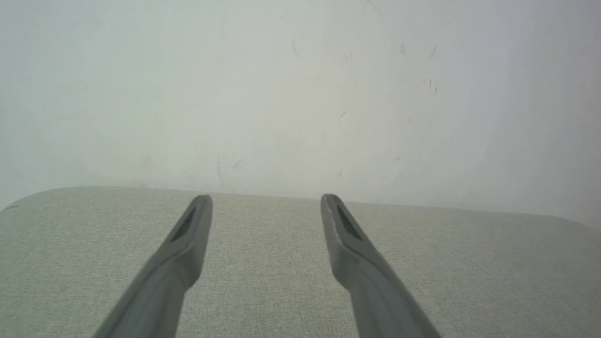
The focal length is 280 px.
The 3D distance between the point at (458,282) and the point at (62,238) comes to 469 millimeters.
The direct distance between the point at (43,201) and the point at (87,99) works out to 268 millimeters.
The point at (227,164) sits 622 millimeters from the camera.
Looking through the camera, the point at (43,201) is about 349 millimeters away.
